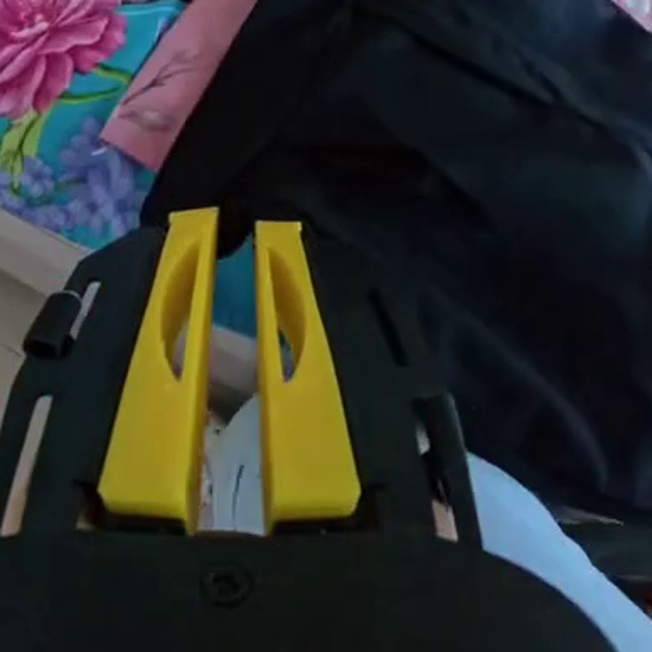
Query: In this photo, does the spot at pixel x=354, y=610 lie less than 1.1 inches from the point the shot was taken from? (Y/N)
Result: N
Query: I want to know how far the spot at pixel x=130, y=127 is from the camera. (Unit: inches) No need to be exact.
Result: 9
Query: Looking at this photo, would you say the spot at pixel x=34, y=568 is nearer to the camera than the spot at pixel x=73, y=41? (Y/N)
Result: Y
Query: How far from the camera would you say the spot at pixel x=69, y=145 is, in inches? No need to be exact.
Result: 10
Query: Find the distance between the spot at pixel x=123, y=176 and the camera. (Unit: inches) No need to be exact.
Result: 10
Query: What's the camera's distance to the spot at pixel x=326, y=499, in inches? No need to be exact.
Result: 3
